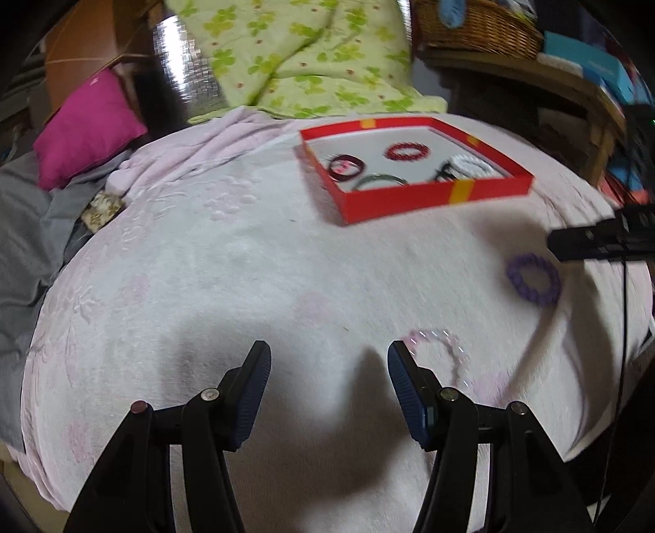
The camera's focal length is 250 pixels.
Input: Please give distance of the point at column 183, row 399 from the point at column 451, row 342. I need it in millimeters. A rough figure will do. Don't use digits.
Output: One hundred seventy-five millimetres
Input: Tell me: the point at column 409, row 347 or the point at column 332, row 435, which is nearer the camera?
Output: The point at column 332, row 435
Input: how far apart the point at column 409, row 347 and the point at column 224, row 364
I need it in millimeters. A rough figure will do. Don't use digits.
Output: One hundred sixteen millimetres
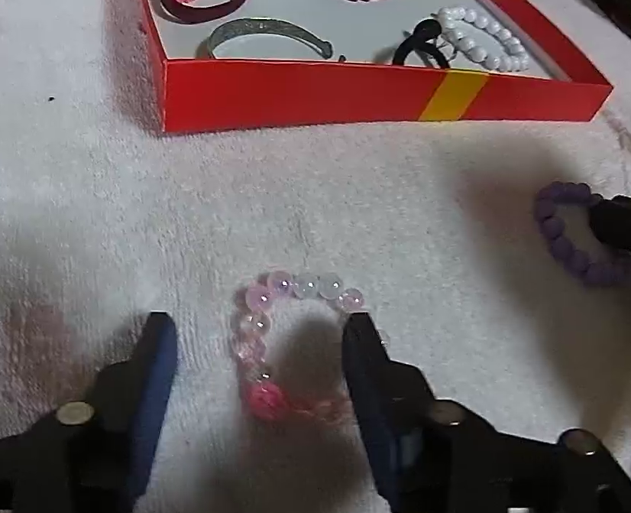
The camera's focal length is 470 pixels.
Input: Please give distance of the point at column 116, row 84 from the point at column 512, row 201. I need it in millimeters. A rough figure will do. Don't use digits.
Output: One hundred seventy-eight millimetres
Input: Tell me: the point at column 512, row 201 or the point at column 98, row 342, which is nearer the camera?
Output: The point at column 98, row 342
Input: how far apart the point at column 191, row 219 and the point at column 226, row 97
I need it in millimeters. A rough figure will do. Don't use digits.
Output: Forty-seven millimetres
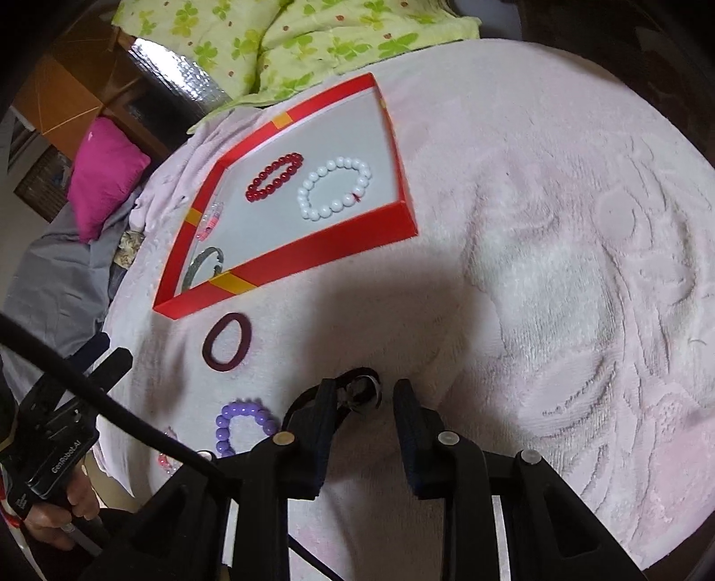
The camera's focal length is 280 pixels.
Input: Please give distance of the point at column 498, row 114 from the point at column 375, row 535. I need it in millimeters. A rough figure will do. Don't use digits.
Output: Three hundred twenty millimetres
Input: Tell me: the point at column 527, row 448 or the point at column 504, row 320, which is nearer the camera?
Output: The point at column 527, row 448
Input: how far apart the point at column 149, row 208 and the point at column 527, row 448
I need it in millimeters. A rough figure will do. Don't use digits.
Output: Eight hundred thirty-one millimetres
